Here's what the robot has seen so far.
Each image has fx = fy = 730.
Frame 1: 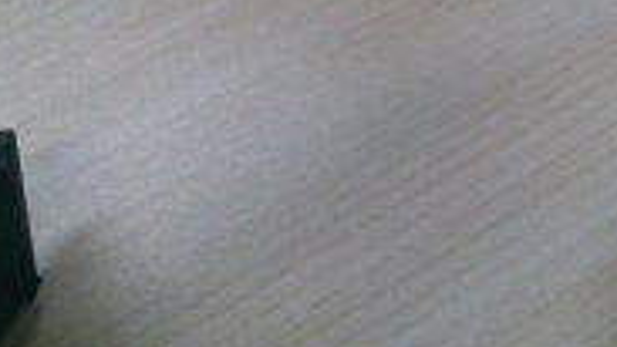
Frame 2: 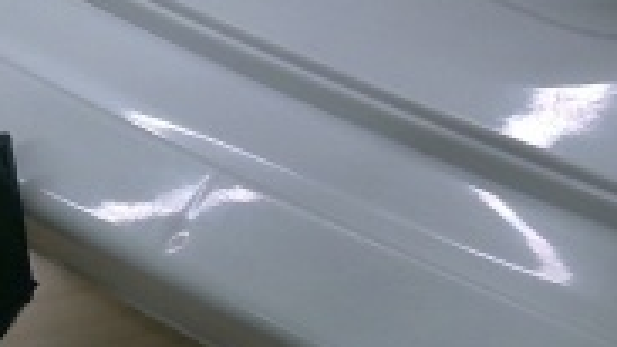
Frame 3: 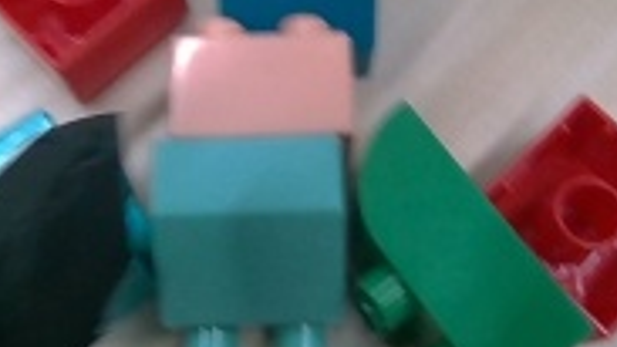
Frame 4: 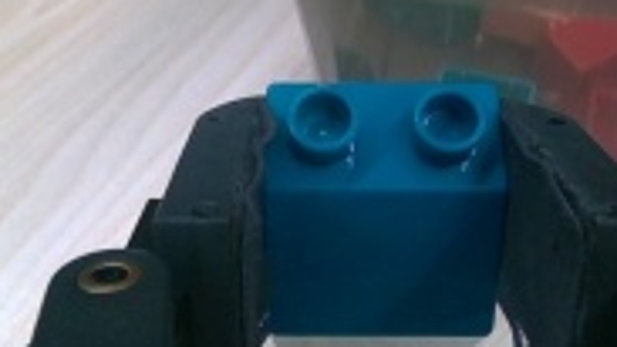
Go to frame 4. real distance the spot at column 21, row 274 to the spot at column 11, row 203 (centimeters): 2.8
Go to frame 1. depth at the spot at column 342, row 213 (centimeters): 10.3
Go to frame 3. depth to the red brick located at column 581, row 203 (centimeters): 13.3
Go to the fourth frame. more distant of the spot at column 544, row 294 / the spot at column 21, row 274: spot at column 21, row 274
